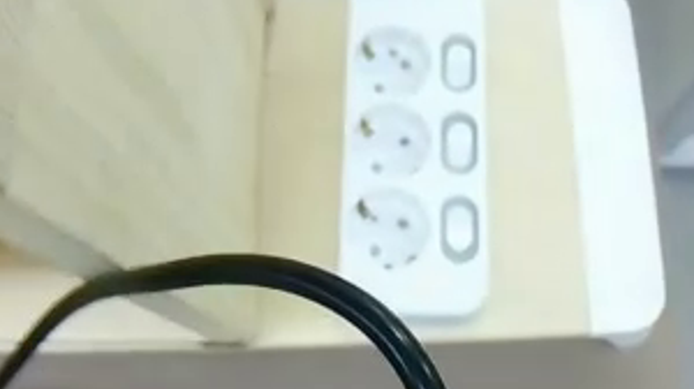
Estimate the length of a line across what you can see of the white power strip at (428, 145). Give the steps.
True size ≈ 6.7 cm
Edge pixels: (345, 145), (486, 145)
Size in the image = 486 - 345 = 141 px
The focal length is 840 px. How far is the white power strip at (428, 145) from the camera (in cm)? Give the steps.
Depth = focal length * true size / size in the image = 840 * 6.7 / 141 = 39.9 cm
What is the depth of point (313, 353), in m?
0.461
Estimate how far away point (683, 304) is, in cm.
138.5
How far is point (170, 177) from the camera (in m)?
0.261
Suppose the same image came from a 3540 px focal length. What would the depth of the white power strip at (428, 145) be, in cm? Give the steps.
Depth = focal length * true size / size in the image = 3540 * 6.7 / 141 = 168.2 cm
